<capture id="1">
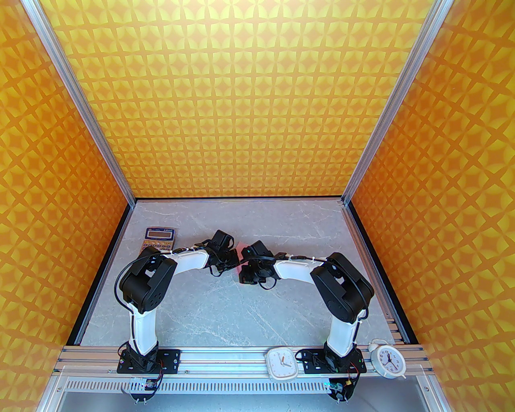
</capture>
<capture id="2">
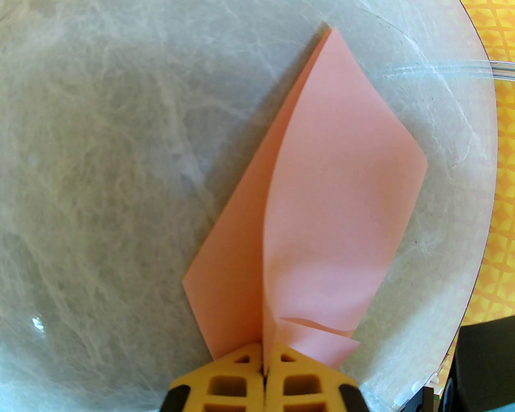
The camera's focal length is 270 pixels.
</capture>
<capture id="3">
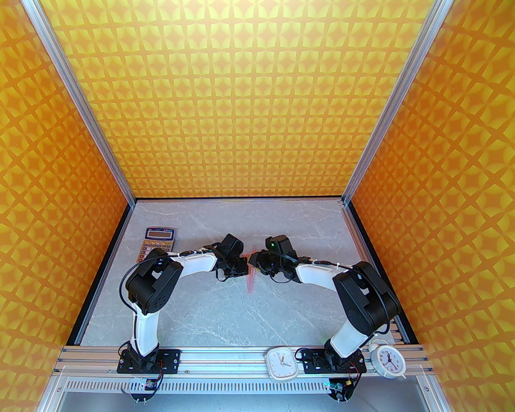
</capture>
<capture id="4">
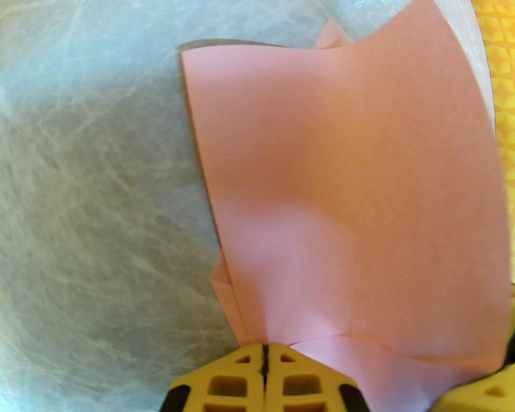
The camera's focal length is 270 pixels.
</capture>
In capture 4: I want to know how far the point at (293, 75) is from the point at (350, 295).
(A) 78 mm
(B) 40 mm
A
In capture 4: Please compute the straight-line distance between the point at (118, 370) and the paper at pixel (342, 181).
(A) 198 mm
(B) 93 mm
B
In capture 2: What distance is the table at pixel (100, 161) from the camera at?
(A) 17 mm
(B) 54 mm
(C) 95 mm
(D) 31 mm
B
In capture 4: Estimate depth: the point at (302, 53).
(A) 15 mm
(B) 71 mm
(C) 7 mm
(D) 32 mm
B
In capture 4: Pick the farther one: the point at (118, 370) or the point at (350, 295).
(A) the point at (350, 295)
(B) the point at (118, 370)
A
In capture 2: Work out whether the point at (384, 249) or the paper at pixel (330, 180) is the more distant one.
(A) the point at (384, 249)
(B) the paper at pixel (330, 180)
A
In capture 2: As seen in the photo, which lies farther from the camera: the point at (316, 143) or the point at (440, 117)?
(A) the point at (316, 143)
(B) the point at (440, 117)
B
